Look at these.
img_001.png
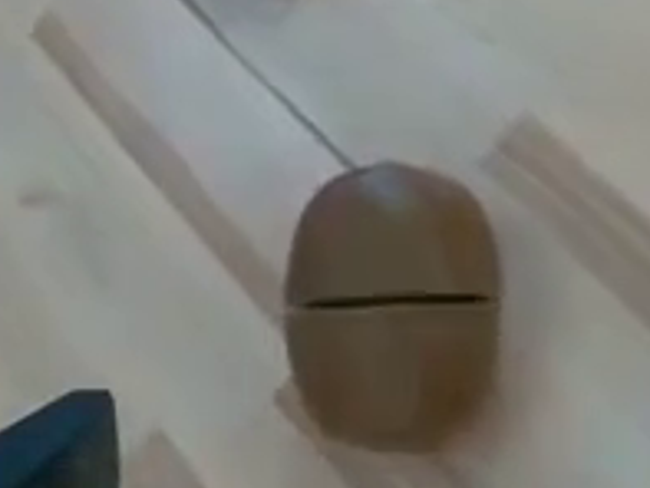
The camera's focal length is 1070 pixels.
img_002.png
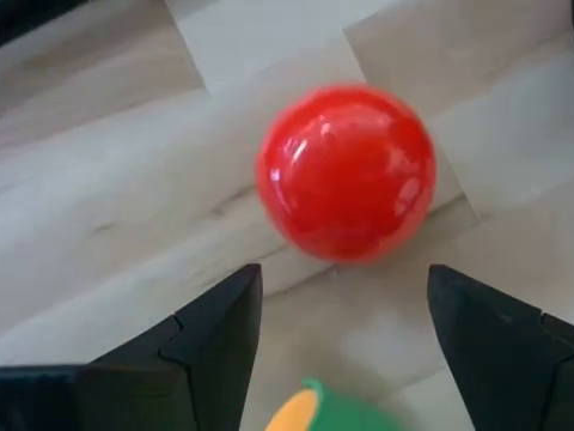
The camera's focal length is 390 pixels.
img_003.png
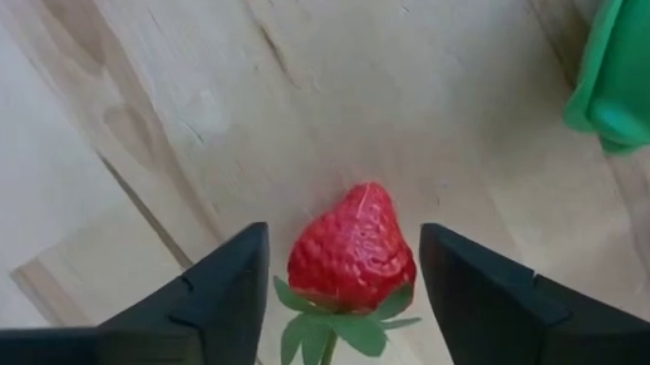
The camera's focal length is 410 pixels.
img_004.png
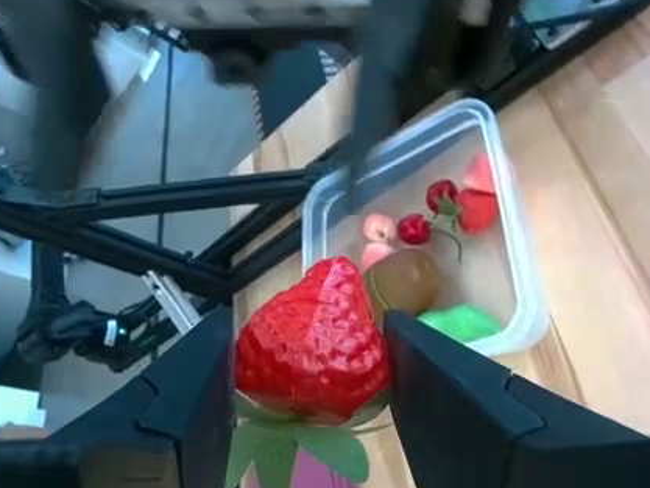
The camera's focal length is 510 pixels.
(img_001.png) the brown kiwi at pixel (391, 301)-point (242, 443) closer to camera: The brown kiwi at pixel (391, 301)
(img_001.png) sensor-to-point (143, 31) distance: 0.33 metres
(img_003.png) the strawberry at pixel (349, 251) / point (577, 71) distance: 0.08 metres
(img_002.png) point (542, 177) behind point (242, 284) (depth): 0.05 metres
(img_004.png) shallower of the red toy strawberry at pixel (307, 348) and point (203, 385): Point (203, 385)
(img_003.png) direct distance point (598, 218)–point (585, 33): 0.05 metres
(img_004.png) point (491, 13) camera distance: 0.15 metres
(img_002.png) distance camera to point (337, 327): 0.15 metres
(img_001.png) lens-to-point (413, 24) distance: 0.29 metres
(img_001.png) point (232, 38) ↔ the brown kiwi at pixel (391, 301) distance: 0.12 metres
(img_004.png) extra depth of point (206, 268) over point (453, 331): 0.23 metres
